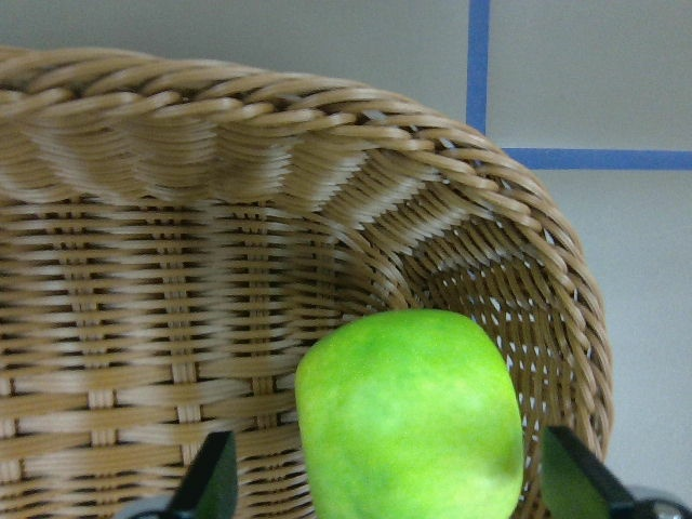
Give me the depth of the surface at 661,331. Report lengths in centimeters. 27.8 cm
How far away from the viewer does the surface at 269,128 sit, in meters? 0.139 m
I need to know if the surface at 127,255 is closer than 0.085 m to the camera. No
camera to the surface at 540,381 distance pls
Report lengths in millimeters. 196 mm
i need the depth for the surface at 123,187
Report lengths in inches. 6.8 in
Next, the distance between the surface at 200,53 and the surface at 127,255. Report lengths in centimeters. 8.2 cm
